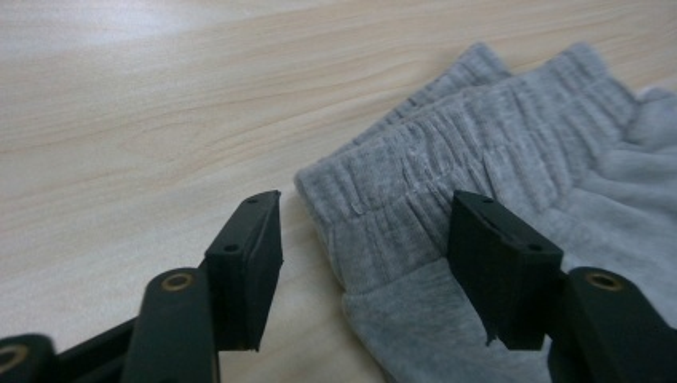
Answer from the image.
Q: Point to the waistband. Don't guess: give missing if it isn't shown.
A: (x=447, y=160)
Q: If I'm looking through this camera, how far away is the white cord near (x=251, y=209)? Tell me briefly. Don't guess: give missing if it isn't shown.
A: missing
